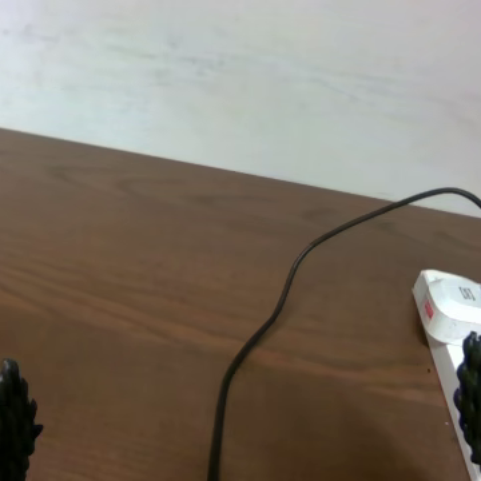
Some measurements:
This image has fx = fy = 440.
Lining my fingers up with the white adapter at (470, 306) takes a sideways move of 17.4 cm to the right.
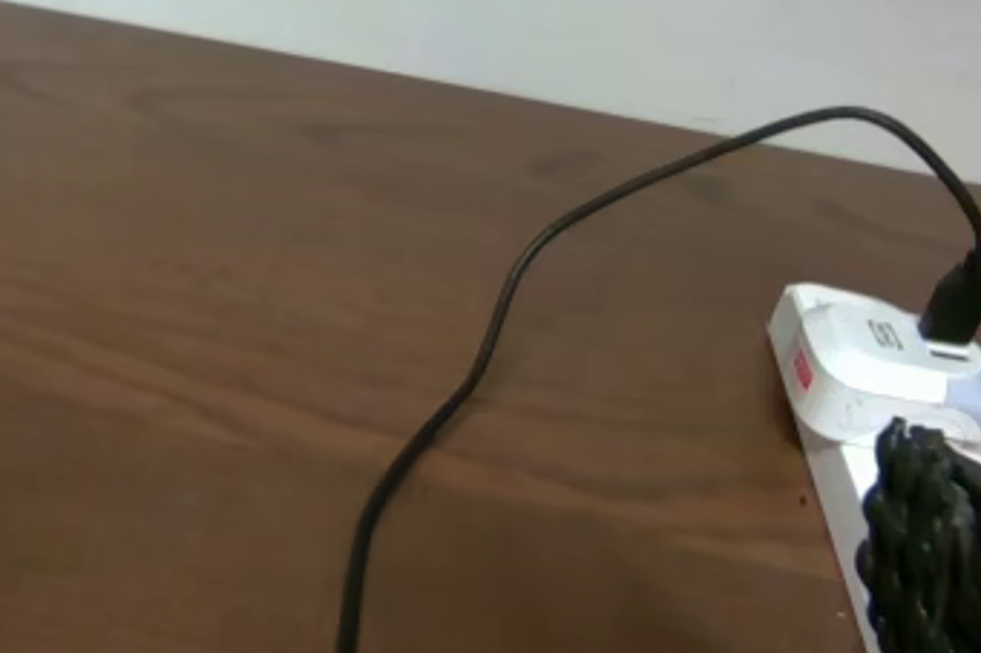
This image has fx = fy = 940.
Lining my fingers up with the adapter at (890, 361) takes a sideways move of 17.3 cm to the right.
